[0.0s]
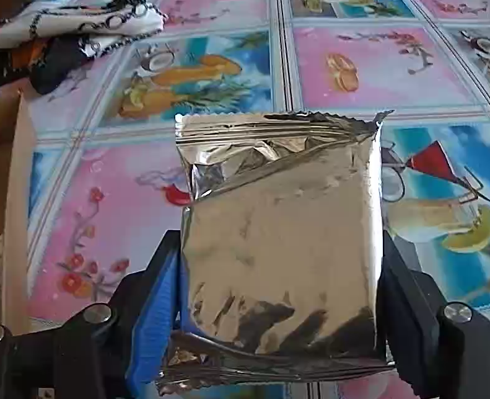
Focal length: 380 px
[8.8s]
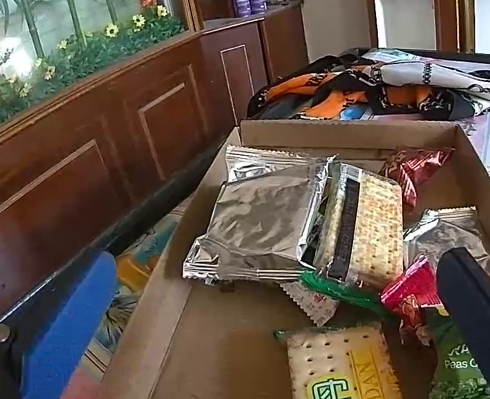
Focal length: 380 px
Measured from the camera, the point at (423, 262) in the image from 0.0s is 16.3 cm away.
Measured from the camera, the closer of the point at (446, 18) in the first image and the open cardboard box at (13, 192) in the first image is the open cardboard box at (13, 192) in the first image.
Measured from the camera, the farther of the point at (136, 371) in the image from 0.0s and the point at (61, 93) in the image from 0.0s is the point at (61, 93) in the image from 0.0s.
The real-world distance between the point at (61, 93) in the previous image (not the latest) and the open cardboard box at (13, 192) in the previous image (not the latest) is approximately 14.7 cm.
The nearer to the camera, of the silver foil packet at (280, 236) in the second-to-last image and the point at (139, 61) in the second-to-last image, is the silver foil packet at (280, 236) in the second-to-last image.
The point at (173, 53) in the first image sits 31.4 cm from the camera.
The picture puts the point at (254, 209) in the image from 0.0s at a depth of 10.8 cm.
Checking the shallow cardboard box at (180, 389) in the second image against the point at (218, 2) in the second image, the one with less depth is the shallow cardboard box at (180, 389) in the second image.
